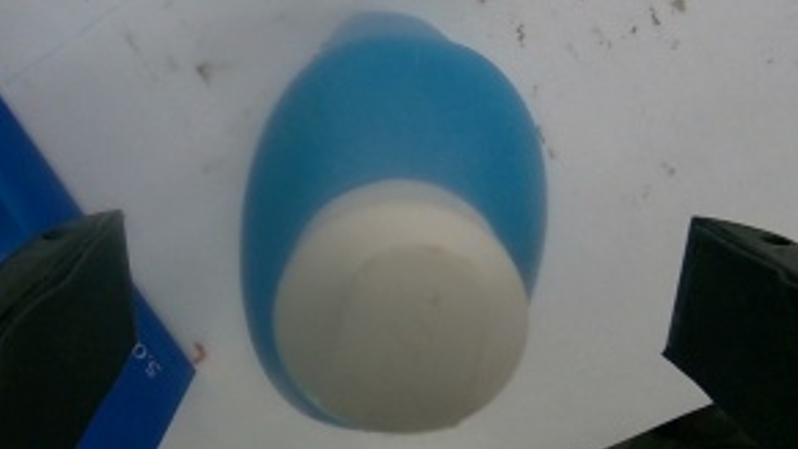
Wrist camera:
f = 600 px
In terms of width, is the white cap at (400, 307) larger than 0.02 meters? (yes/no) Yes.
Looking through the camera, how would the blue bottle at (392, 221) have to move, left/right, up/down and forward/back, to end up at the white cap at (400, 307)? 0.001 meters right, 0.010 meters down, 0.002 meters back.
